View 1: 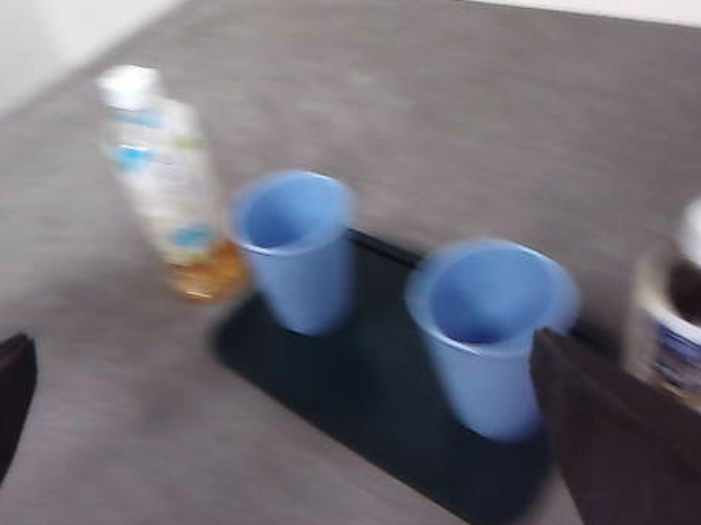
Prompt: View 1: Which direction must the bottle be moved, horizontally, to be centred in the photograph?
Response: right

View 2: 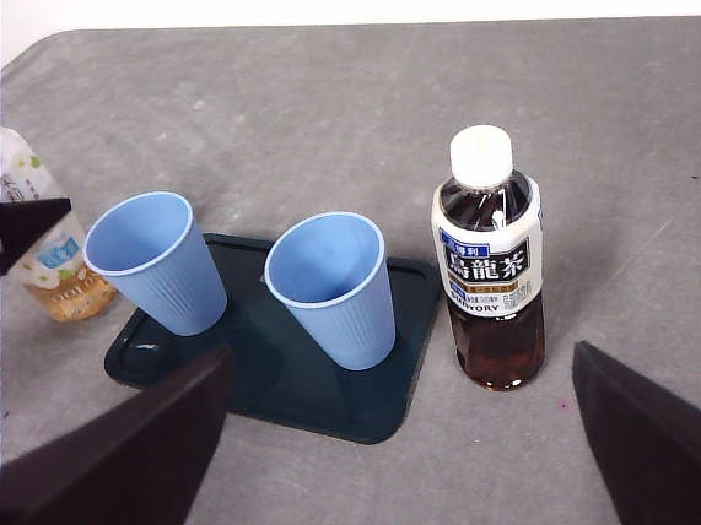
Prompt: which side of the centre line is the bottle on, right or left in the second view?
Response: right

